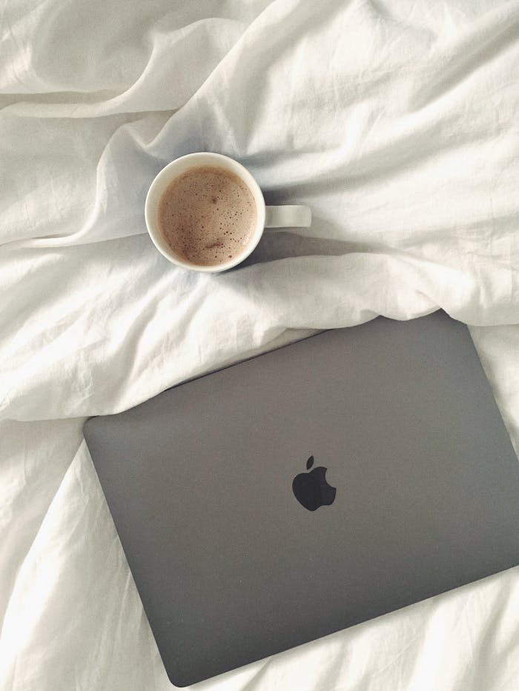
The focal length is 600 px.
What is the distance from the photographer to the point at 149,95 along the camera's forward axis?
0.62m

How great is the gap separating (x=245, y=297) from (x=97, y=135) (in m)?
0.24

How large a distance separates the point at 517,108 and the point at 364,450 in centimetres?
38

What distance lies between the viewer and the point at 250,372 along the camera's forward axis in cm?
67

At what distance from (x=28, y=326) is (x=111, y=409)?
0.13m

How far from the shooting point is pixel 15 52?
581mm

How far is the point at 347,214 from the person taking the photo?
651mm

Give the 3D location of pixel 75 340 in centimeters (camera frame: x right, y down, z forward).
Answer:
(-20, -1, 66)

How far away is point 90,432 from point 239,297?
221mm

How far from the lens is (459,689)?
2.12ft

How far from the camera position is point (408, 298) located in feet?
2.17

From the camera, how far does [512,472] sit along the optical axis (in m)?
0.65

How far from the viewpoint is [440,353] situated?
66 cm

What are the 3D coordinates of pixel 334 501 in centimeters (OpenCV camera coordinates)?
(8, 17, 65)

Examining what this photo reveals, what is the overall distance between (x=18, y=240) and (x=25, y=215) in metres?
0.03

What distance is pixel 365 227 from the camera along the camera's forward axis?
25.6 inches

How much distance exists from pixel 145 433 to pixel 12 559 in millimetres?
206

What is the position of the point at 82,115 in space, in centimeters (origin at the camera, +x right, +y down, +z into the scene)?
(-19, -24, 63)
